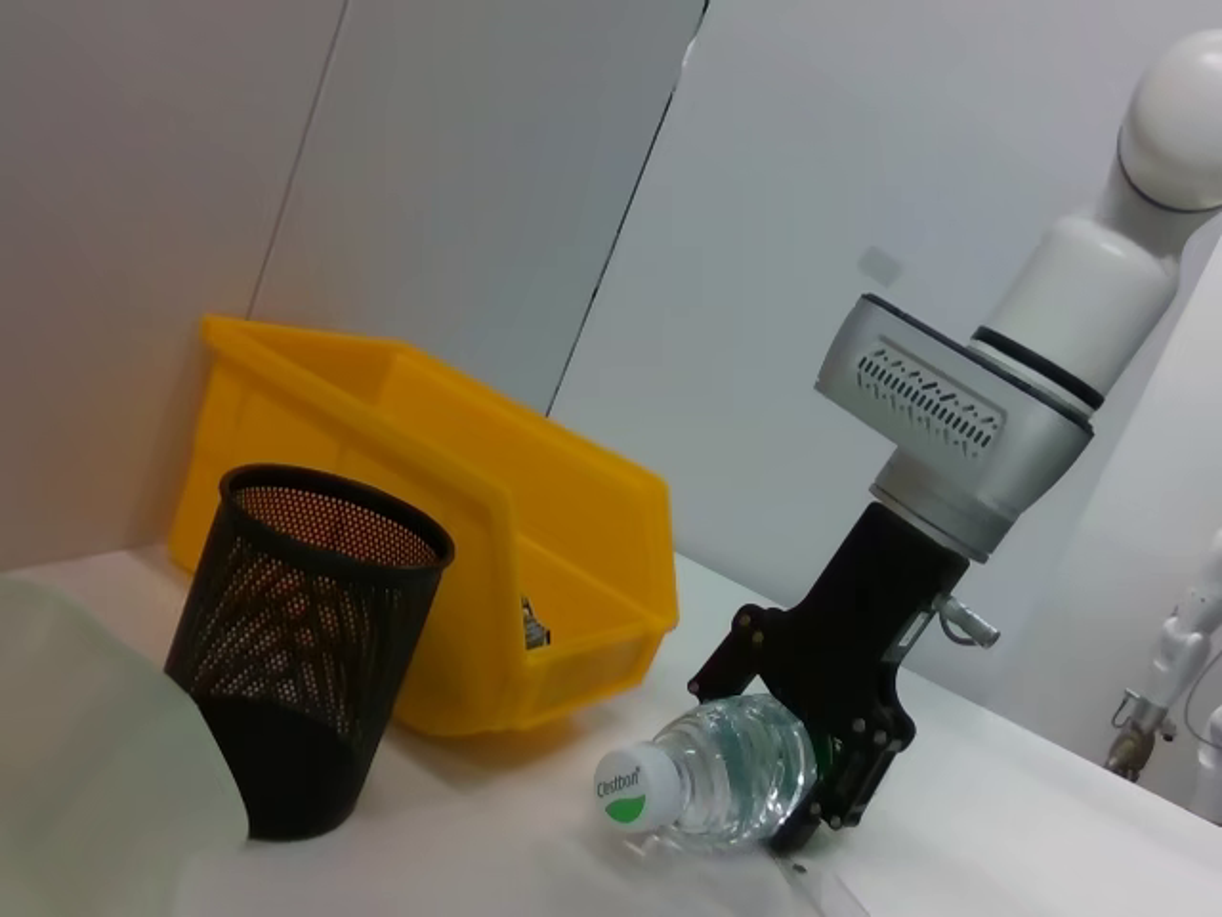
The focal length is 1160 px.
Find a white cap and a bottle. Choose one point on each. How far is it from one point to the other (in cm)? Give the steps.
White cap: pixel (638, 788), depth ≈ 43.6 cm
Bottle: pixel (722, 774), depth ≈ 46.0 cm
Offset across the image ≈ 3.4 cm
Depth offset = 46.0 − 43.6 = 2.4 cm
Straight-line distance = √(offset across the image² + depth offset²) = √(3.4² + 2.4²) = 4.2 cm
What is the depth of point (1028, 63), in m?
0.805
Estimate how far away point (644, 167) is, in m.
0.890
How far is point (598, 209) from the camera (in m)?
0.852
